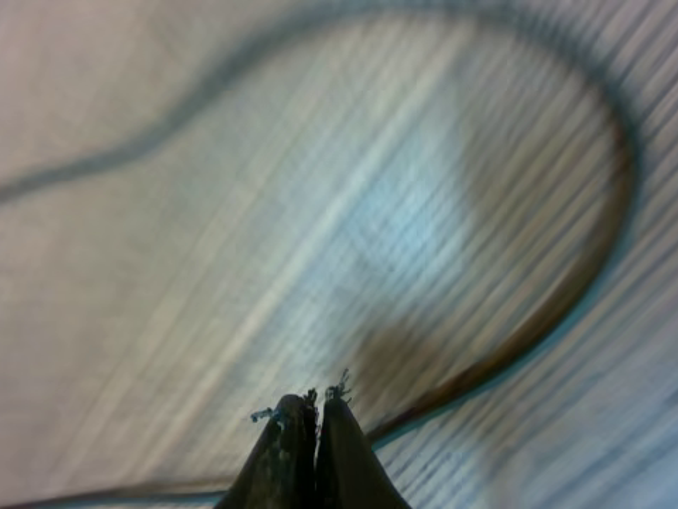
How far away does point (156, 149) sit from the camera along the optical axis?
0.505 ft

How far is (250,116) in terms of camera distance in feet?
0.467

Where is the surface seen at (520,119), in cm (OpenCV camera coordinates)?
(4.7, -3.5, 11.9)

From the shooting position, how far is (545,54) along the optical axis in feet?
0.381

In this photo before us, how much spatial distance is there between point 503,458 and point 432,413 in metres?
0.022

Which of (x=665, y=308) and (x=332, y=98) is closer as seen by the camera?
(x=665, y=308)

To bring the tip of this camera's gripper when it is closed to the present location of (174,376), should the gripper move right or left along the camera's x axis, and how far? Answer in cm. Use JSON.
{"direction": "left", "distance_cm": 5.4}

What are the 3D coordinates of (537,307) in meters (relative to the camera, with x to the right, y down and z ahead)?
(0.052, 0.014, 0.122)

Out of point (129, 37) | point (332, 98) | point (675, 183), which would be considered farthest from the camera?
point (129, 37)

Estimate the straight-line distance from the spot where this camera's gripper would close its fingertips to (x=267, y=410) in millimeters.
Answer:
60

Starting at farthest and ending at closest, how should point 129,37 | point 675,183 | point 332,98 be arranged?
point 129,37, point 332,98, point 675,183

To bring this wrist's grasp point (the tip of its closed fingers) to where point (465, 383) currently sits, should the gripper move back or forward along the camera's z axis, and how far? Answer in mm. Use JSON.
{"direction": "forward", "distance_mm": 34}

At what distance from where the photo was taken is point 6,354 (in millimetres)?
185

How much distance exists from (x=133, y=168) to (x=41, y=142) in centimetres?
4.5

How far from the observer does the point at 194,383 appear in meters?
0.157

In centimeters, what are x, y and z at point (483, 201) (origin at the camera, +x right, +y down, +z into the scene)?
(3.8, -1.4, 12.4)

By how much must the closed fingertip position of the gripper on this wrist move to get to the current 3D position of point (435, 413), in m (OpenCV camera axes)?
(0.031, 0.011, 0.037)

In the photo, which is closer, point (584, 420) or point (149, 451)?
point (584, 420)

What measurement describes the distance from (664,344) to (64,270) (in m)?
0.194

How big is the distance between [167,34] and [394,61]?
7.8 cm

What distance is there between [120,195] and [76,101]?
0.040 m

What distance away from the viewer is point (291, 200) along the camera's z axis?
140mm

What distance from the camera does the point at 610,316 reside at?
0.117 metres

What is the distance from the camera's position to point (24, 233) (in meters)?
0.176

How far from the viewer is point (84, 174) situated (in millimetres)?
165

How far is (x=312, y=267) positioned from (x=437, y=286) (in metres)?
0.037

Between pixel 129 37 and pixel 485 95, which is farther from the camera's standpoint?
pixel 129 37
